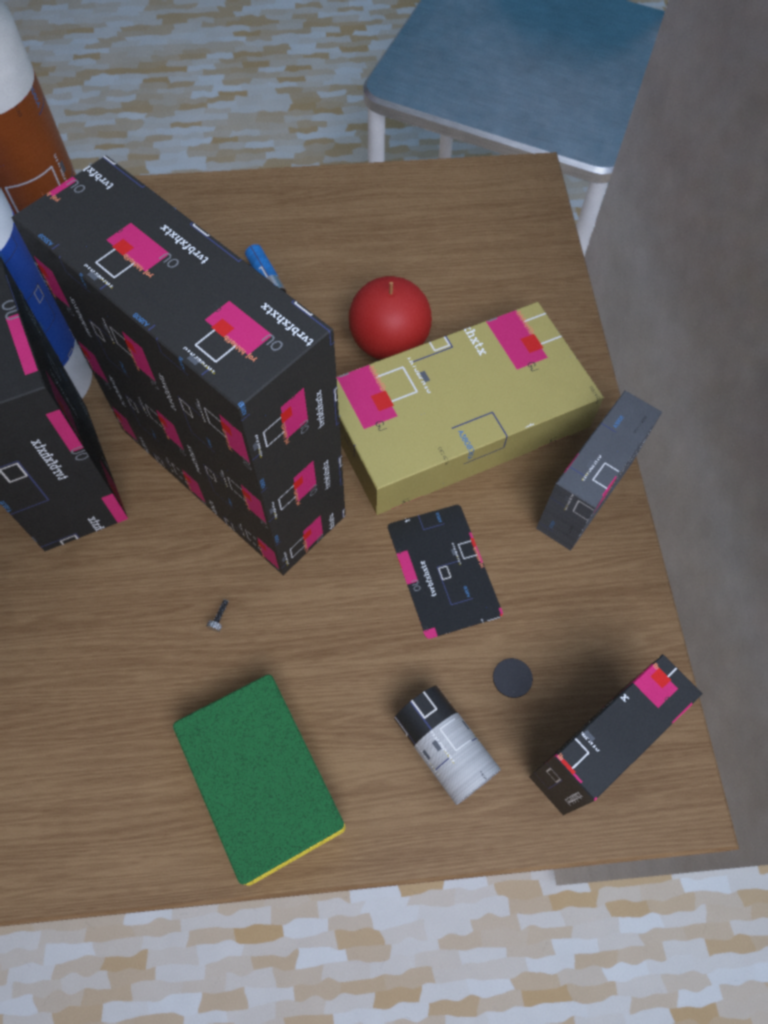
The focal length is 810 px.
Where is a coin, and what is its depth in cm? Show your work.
Pixel: (512, 678)
Opposite edges: (493, 678), (532, 678)
Size in the image = 532 - 493 = 39 px
True size ≈ 2.5 cm
Distance from the camera = focal length * true size / size in the image = 810 * 2.5 / 39 = 51.9 cm
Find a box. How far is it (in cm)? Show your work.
Pixel: (461, 406)
Opposite edges: (438, 339), (491, 467)
Size in the image = sqrt((491 - 438)^2 + (467 - 339)^2) = 139 px
True size ≈ 9.9 cm
Distance from the camera = focal length * true size / size in the image = 810 * 9.9 / 139 = 57.7 cm
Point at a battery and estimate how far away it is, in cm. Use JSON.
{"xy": [263, 265], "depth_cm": 64.2}
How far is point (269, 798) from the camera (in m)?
0.46
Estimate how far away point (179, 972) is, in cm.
116.6
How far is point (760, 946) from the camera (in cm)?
119.1
